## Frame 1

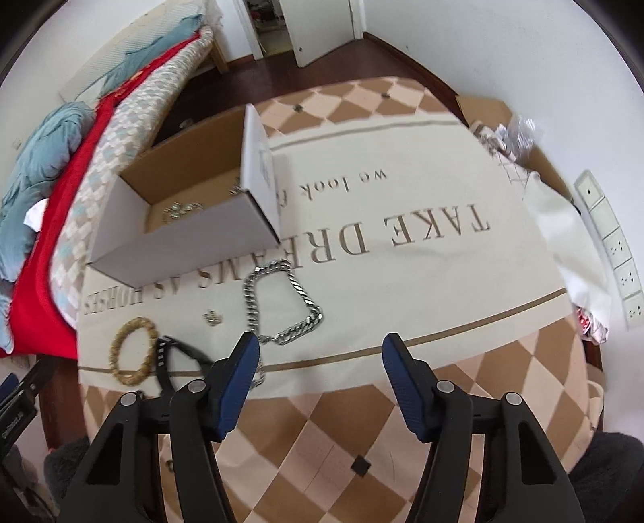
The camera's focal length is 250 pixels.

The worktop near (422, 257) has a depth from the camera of 0.181 metres.
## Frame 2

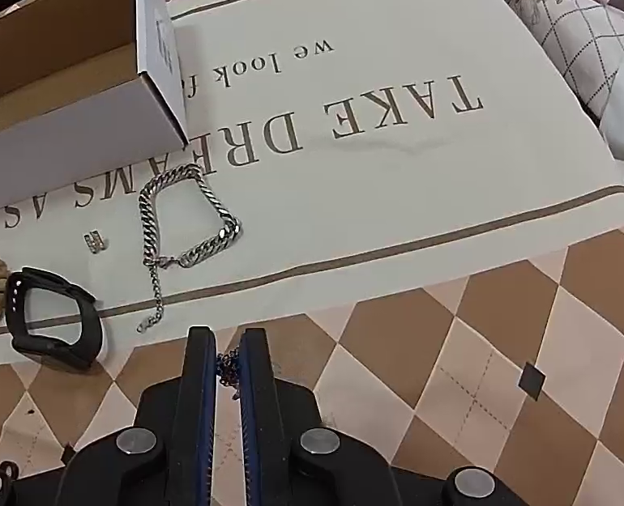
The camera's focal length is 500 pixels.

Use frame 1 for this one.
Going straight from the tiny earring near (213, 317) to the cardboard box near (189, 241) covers 0.065 metres.
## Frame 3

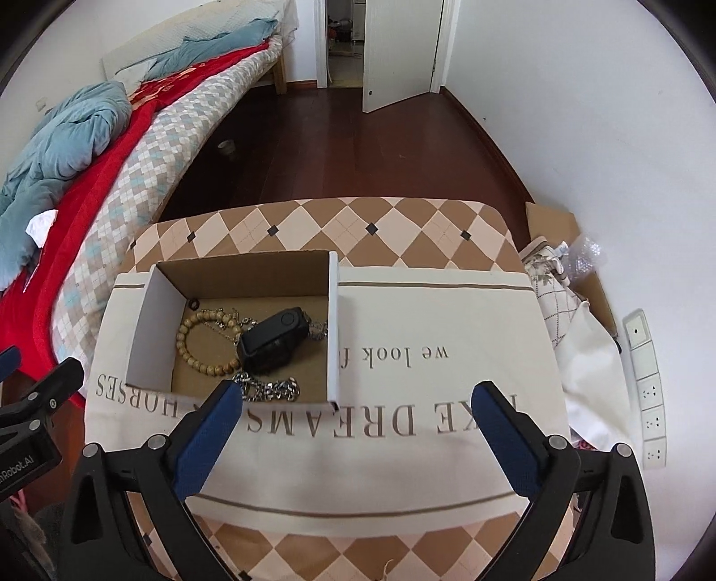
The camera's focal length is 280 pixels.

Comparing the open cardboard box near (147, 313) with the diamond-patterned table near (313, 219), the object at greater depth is the diamond-patterned table.
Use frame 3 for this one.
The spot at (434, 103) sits 1.514 metres from the camera.
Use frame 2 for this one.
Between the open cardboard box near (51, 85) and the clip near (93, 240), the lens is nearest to the clip.
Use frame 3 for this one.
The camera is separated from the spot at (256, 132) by 1.262 metres.
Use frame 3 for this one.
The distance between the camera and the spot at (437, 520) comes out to 0.181 metres.
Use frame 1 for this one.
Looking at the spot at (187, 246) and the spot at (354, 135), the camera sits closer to the spot at (187, 246).
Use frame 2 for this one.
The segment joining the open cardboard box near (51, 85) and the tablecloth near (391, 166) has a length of 0.267 metres.
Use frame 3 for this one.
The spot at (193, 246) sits 0.310 metres from the camera.
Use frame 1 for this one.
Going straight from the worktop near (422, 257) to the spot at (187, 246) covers 0.183 metres.
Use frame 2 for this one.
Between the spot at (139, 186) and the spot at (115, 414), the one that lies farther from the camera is the spot at (139, 186).
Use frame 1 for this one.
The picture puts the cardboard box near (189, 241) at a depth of 0.169 metres.
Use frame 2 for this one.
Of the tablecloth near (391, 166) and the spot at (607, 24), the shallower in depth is the tablecloth near (391, 166).
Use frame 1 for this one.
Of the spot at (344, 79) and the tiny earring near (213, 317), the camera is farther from the spot at (344, 79).
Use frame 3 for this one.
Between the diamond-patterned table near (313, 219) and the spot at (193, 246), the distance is 0.165 metres.
